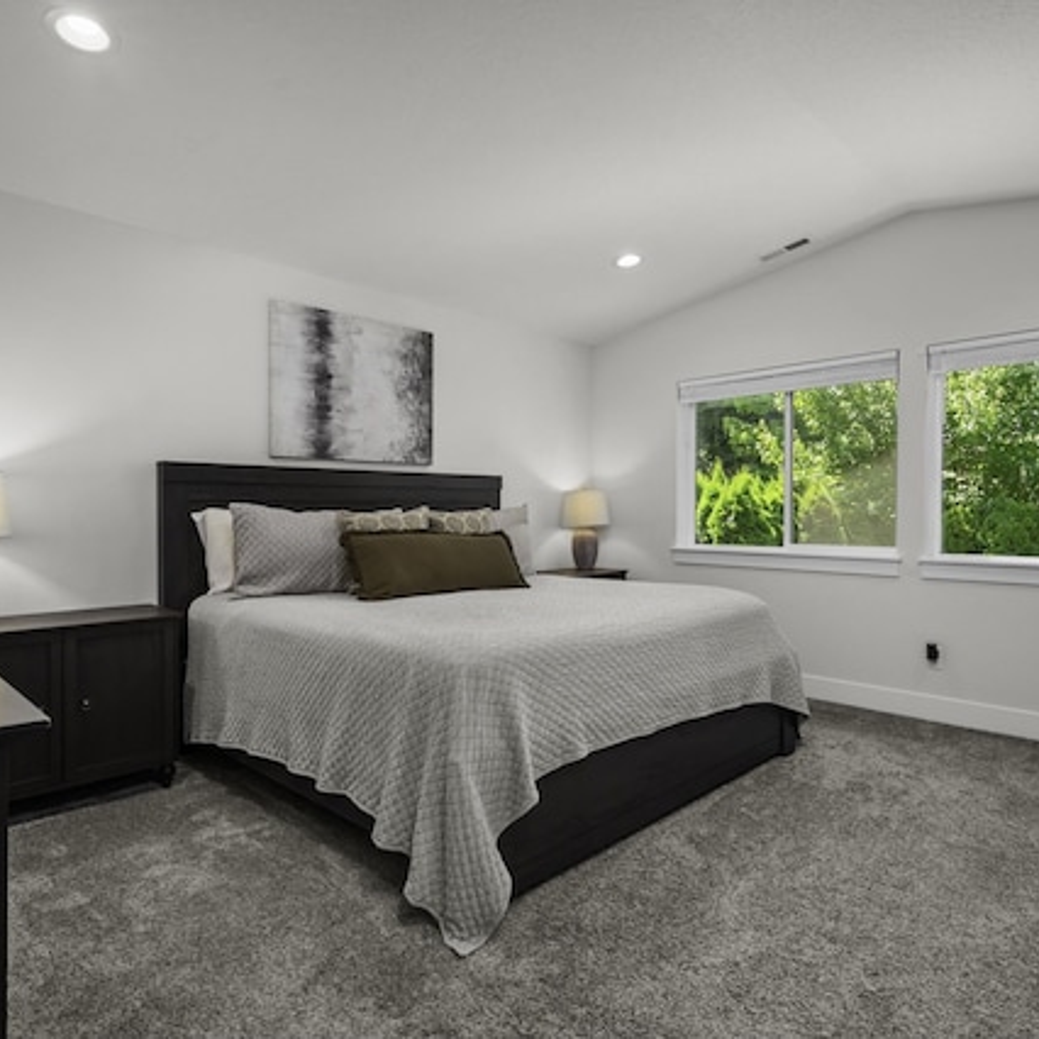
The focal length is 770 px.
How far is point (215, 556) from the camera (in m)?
3.242
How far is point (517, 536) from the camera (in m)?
4.027
